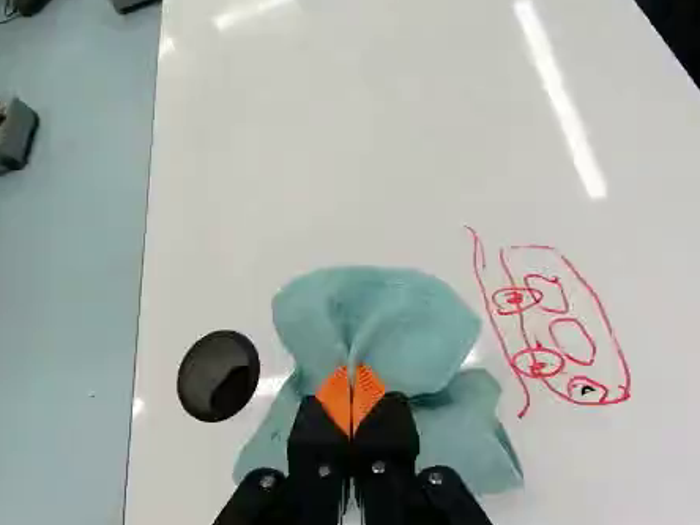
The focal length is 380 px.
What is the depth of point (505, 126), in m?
0.367
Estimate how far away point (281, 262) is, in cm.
38.0
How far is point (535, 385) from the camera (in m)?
0.279
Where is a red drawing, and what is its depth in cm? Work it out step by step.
Position in the image: (549, 319)
Edges: (494, 330), (598, 298)
Span in the image = √((598 − 494)² + (330 − 298)²) = 109 px
Actual span ≈ 8.1 cm
Distance from the camera = focal length × actual span ÷ span in the image = 380 × 8.1 ÷ 109 = 28.2 cm
